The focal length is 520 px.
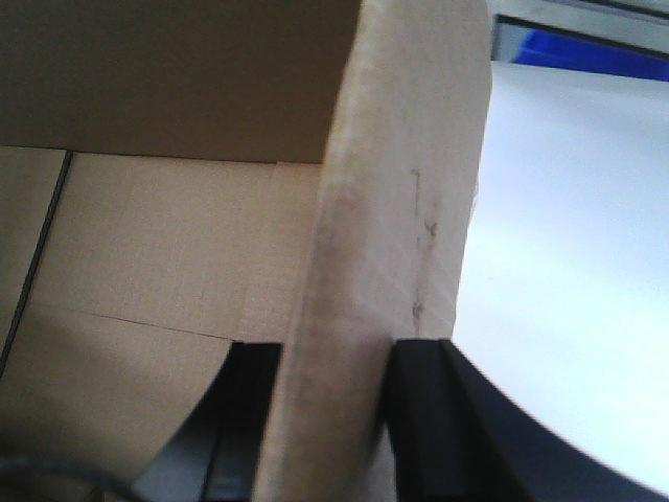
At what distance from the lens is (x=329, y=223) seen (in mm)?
81

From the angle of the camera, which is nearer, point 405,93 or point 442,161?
point 405,93

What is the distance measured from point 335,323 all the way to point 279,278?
283mm

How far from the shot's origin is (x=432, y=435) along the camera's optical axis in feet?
0.27

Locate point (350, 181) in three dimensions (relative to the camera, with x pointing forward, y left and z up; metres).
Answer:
(0.083, -0.003, 0.008)

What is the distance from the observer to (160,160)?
385mm

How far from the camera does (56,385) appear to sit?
382 mm

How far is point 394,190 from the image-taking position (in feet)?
0.33

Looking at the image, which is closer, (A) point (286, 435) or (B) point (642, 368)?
(A) point (286, 435)

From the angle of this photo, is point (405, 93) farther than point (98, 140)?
No

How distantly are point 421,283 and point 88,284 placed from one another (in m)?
0.33

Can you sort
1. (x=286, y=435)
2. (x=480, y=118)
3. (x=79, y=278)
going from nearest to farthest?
(x=286, y=435)
(x=480, y=118)
(x=79, y=278)

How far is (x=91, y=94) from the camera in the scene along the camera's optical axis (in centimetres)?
31.8

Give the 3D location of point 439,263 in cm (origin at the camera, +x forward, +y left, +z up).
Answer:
(16.8, -3.4, -0.9)

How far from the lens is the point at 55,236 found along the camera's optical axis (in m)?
0.42

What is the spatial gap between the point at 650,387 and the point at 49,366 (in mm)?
519

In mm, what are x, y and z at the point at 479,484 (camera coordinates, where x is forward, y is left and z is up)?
(72, -20, -34)

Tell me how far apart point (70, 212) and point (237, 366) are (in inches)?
15.07

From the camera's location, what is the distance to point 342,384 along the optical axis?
82mm

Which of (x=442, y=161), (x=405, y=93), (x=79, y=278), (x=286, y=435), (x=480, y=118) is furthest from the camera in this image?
(x=79, y=278)

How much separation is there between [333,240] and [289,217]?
0.945 feet

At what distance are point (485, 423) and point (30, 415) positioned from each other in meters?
0.41

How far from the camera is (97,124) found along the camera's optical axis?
35.2 cm
